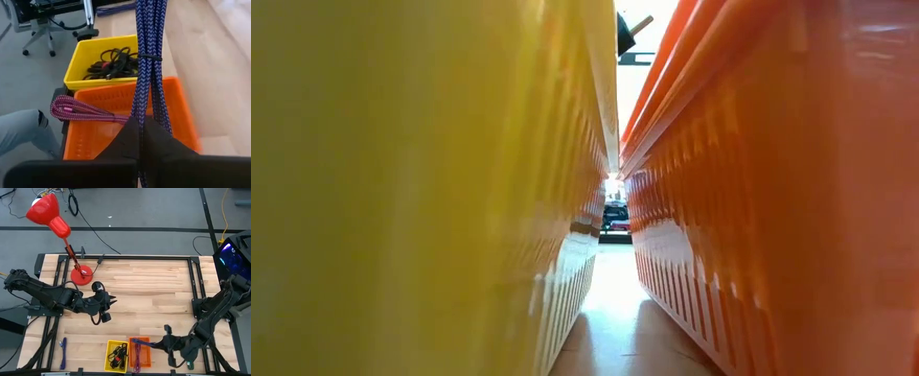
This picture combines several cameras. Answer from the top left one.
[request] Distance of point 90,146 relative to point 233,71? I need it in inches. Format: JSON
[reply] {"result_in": 11.5}
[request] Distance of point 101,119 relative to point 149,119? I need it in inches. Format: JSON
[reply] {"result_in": 6.2}
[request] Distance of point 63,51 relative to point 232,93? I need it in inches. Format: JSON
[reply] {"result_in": 76.8}
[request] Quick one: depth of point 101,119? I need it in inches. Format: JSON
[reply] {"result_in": 9.8}
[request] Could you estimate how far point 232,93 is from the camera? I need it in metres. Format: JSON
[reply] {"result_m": 0.293}
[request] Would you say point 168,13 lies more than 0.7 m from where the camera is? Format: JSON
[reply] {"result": false}
